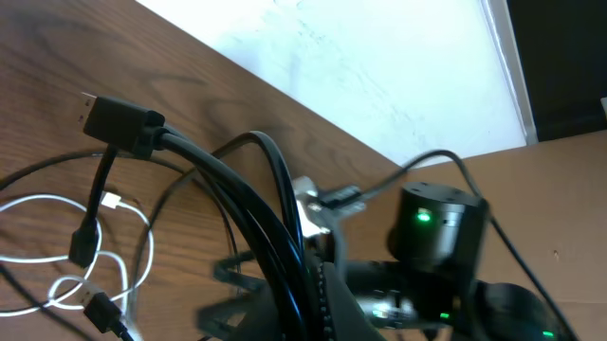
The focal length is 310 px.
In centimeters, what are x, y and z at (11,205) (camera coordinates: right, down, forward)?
(-25.9, 3.0, 26.9)

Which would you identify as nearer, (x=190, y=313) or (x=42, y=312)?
(x=42, y=312)

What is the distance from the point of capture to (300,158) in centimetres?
61.3

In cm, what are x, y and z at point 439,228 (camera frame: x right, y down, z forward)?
(9.8, 4.3, 22.6)

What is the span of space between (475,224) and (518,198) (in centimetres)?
78.7

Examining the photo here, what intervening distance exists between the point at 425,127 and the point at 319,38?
1.344ft

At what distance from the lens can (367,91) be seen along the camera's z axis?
606 mm

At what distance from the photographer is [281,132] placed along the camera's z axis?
0.58 m

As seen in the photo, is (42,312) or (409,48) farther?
(409,48)

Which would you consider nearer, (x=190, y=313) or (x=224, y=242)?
(x=190, y=313)

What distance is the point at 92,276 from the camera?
305 mm

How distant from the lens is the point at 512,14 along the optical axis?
50.0cm

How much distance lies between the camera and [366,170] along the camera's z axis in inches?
32.87

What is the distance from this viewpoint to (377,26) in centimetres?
44.4

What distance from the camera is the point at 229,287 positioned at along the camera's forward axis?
0.43m

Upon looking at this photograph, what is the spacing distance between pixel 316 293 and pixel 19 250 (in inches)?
12.48

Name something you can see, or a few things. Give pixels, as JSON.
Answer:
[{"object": "white cable", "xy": [42, 196]}, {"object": "black plug", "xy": [108, 119]}]

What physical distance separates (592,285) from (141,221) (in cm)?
96.3
